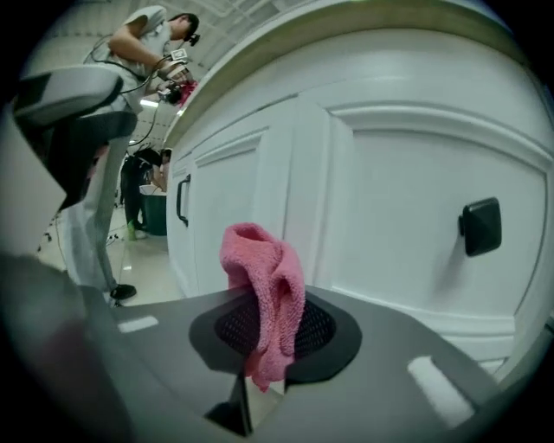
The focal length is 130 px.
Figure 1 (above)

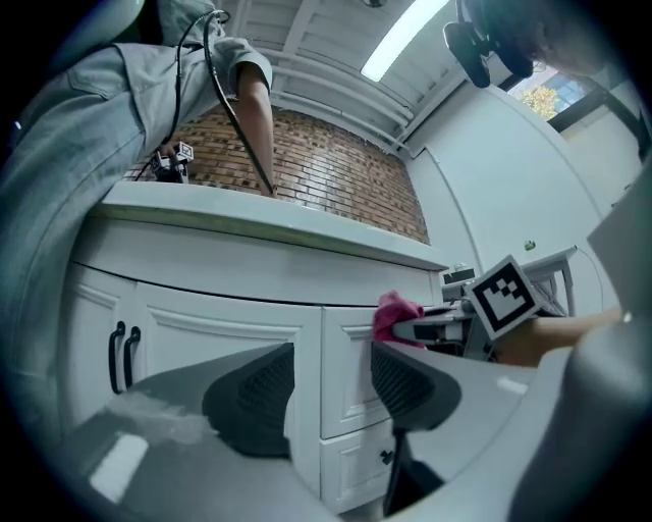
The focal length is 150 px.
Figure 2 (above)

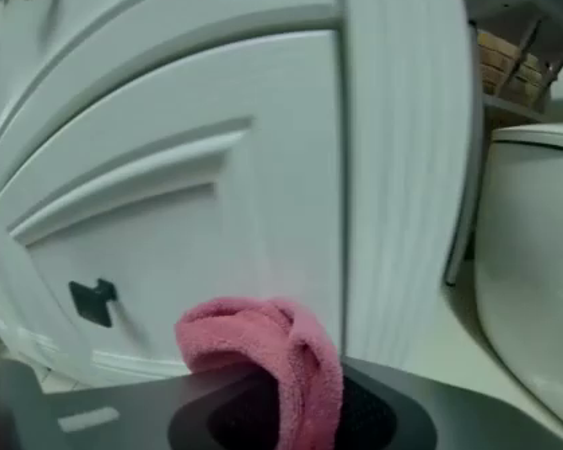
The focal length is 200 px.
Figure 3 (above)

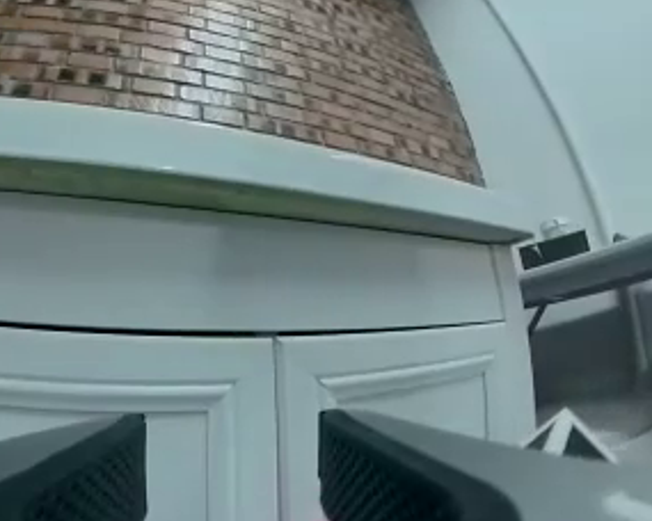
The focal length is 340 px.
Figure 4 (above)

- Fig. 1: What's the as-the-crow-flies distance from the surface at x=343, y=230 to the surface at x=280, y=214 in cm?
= 6
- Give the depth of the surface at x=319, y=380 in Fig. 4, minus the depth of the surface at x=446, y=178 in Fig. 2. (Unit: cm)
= -96
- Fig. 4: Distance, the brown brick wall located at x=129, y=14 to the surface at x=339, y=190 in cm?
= 102
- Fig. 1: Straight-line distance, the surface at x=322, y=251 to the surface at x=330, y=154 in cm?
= 7
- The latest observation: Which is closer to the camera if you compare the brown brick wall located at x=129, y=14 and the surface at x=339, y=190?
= surface at x=339, y=190
